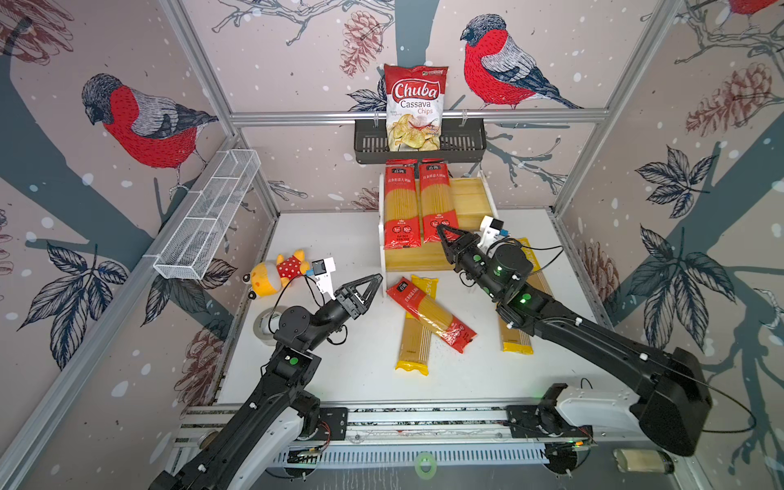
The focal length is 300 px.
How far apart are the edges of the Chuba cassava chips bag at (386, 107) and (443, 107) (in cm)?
17.0
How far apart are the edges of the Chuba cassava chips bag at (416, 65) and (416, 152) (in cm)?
24.1
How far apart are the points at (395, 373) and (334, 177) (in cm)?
73.5
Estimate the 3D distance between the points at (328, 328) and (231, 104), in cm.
78.2
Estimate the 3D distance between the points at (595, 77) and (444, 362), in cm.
94.5
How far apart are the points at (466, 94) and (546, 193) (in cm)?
55.9
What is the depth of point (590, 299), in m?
0.996
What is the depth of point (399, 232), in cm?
69.0
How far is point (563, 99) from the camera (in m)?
0.937
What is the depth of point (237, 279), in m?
1.017
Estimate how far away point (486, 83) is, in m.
0.906
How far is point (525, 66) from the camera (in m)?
0.869
